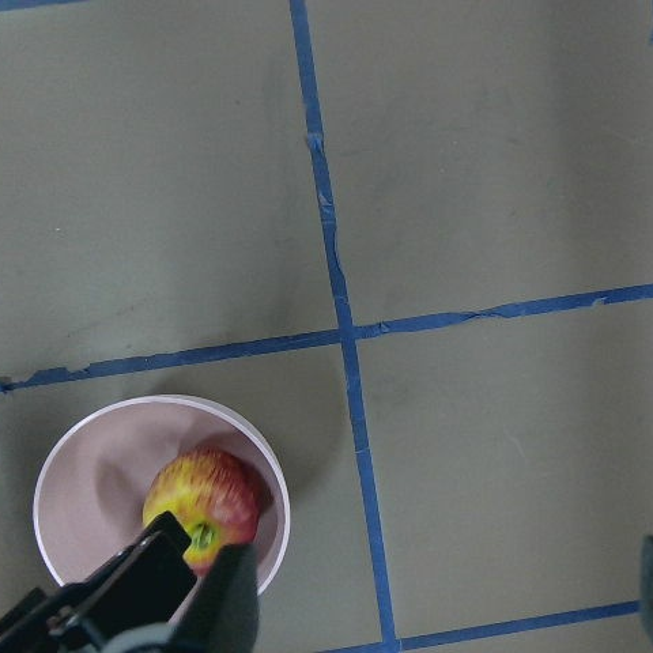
how far left-right is the bowl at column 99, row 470 relative to the hand
I need it in centimetres. Reply in plain English.

20.8 cm to the left to line up with the bowl.

Compute the distance between the fingertips and the apple. I need it in centimetres. Reply in plain English.

The gap is 25.9 cm.

Looking at this photo, what's the depth of the bowl in centimetres? Reply in plain English.

I'd say 41.2 cm.

